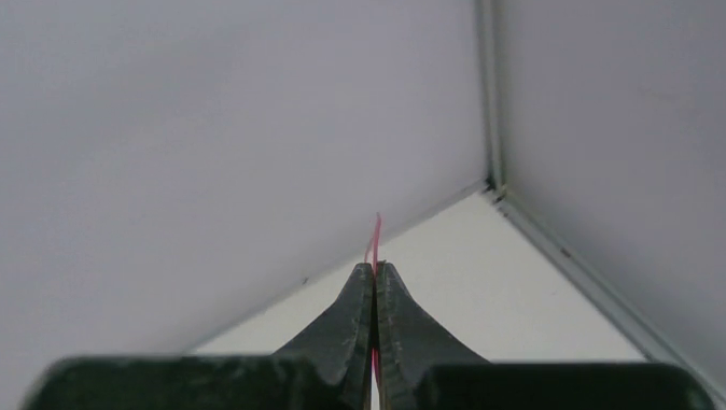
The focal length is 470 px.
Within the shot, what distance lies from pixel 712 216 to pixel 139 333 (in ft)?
2.39

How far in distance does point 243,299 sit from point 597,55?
1.918 ft

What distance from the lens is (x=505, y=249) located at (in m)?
0.70

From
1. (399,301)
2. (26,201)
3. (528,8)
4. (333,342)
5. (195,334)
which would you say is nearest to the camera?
(333,342)

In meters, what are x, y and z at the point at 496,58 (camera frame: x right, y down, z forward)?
(0.190, -0.208, 0.657)

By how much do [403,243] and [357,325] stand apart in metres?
0.67

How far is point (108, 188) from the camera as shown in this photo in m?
0.54

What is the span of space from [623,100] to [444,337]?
0.49 m

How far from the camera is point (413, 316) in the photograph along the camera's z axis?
0.10 m

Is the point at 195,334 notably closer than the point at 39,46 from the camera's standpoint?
No

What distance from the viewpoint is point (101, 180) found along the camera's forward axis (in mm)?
535

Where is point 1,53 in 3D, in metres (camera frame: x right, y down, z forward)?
(-0.329, -0.138, 0.436)

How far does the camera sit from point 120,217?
1.869ft

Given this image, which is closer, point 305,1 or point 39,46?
point 39,46

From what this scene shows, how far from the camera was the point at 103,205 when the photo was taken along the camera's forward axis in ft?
1.81

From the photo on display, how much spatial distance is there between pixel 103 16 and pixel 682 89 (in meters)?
0.54

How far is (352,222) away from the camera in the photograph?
73.3 centimetres

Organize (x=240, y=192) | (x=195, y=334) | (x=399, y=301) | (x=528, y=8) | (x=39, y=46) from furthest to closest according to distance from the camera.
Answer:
(x=195, y=334), (x=240, y=192), (x=528, y=8), (x=39, y=46), (x=399, y=301)

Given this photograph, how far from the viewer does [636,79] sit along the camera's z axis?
452 millimetres

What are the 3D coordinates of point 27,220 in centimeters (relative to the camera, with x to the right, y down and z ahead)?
(-37.3, 1.7, 52.6)

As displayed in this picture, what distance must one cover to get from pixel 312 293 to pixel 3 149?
43.3 centimetres

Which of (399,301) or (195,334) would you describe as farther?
(195,334)

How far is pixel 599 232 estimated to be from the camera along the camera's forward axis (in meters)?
0.61
